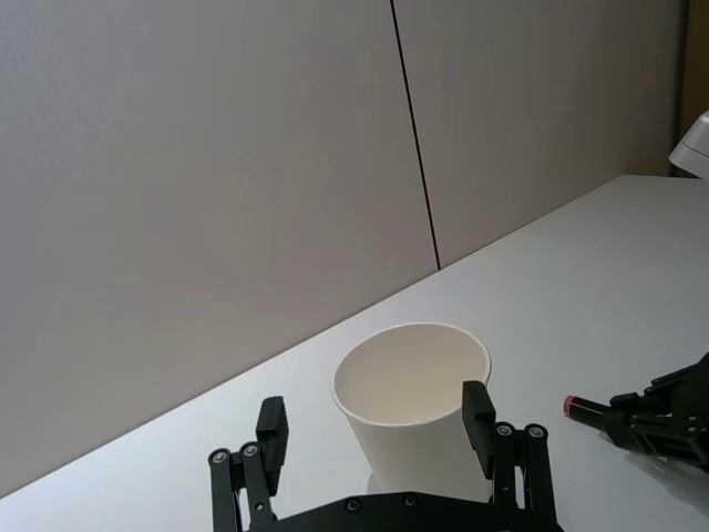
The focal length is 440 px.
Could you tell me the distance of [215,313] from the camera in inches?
17.02

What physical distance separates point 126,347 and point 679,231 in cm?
63.8

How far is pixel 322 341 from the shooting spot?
48.5 cm

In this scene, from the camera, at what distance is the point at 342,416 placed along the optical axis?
1.227 ft

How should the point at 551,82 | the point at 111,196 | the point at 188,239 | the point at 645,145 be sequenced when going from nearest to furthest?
the point at 111,196 → the point at 188,239 → the point at 551,82 → the point at 645,145

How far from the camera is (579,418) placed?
0.993ft

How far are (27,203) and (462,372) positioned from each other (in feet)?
1.122

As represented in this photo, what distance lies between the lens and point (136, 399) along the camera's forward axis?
410mm

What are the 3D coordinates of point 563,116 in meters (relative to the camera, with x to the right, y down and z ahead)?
(0.301, -0.207, 0.631)

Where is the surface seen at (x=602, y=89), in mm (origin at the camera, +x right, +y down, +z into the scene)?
(375, -260, 660)

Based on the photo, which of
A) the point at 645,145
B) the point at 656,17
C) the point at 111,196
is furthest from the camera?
the point at 645,145

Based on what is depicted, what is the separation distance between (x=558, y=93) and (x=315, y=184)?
39.7 cm

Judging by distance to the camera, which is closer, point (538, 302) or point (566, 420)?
point (566, 420)

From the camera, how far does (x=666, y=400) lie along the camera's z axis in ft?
0.877

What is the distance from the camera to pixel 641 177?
0.724 metres

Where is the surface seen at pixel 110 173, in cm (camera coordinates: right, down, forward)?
(-20.2, -7.1, 35.6)

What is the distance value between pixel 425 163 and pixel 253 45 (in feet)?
0.770

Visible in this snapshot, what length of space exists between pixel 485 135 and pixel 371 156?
0.176 metres

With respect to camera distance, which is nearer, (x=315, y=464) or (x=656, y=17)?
(x=315, y=464)

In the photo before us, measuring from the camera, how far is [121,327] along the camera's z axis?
15.28 inches

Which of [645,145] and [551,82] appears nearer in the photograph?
[551,82]

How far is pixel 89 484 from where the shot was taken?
1.192ft

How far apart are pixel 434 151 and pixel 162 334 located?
1.189ft
